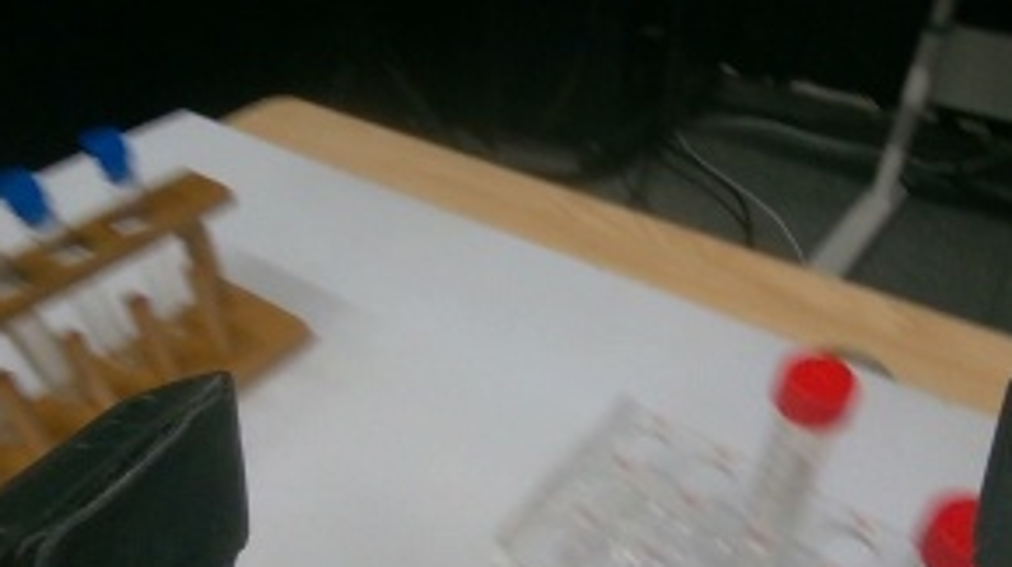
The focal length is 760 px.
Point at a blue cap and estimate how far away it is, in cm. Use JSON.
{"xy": [103, 141], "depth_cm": 32.6}
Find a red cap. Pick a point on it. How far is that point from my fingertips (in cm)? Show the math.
Where the fingertips would meet: pixel (591, 404), depth ≈ 11.2 cm
Red cap: pixel (817, 383), depth ≈ 20.3 cm
Forward = object depth - fingertip depth = 20.3 - 11.2 = 9.1 cm
Right of the fingertips ≈ 6.8 cm
Down from the fingertips ≈ 0.0 cm
Total distance = √(forward² + right² + down²) = √(9.1² + 6.8² + 0.0²) = 11.4 cm
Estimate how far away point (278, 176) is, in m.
0.551
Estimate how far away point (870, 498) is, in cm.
33.1
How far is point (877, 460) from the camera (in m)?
0.347
